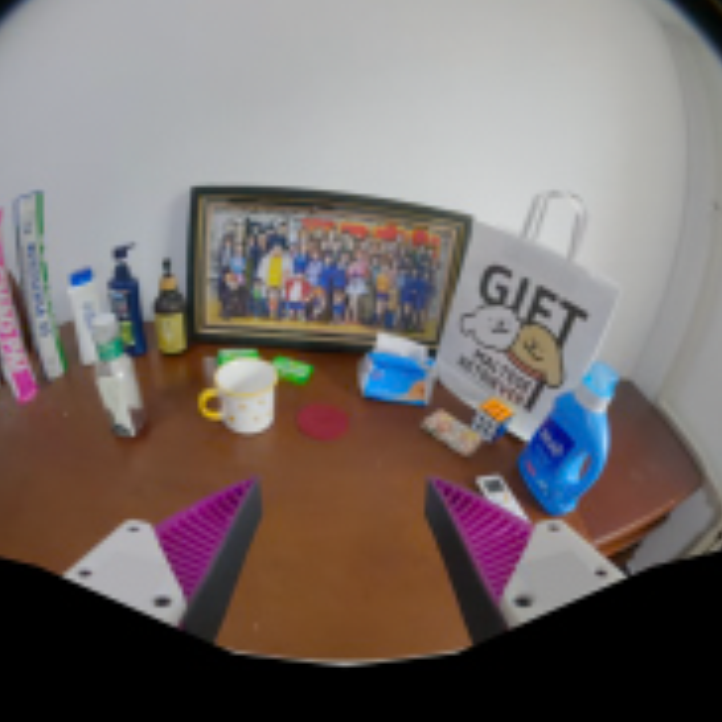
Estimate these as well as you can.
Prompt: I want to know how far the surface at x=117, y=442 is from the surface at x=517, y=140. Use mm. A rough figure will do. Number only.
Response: 1054

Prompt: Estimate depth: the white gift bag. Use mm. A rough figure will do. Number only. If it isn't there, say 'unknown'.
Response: 555

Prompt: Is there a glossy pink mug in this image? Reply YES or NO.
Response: NO.

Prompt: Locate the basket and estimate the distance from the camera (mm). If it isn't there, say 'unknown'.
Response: unknown

